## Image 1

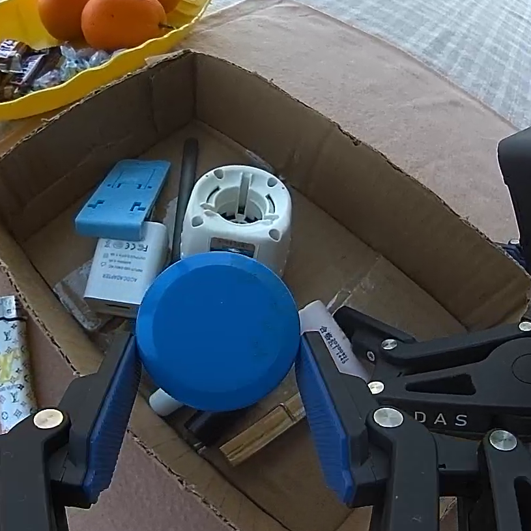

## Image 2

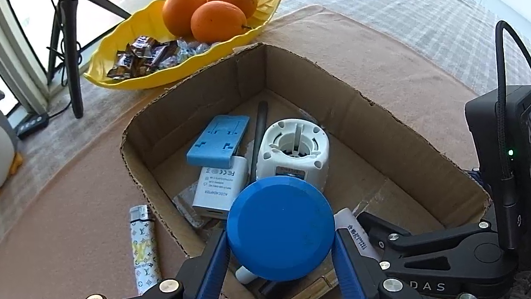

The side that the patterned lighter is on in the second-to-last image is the left.
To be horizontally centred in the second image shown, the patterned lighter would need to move right.
